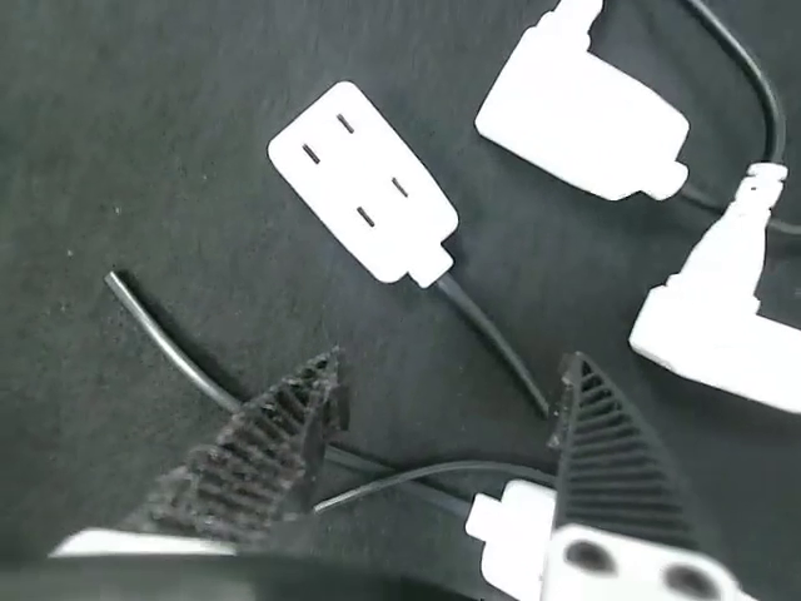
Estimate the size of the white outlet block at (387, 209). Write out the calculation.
Real size ~ 5.6 cm
Opposite edges: (303, 113), (442, 273)
Size in pixels = sqrt((442 - 303)**2 + (273 - 113)**2) = 212 px
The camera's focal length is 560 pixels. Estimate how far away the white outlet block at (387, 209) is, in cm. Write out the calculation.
Distance = focal length * real size / size in pixels = 560 * 5.6 / 212 = 14.8 cm
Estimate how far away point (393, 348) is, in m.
0.16
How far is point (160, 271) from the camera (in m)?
0.16
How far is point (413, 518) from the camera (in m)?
0.17
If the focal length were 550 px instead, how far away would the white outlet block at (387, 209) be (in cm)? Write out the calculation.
Distance = focal length * real size / size in pixels = 550 * 5.6 / 212 = 14.5 cm
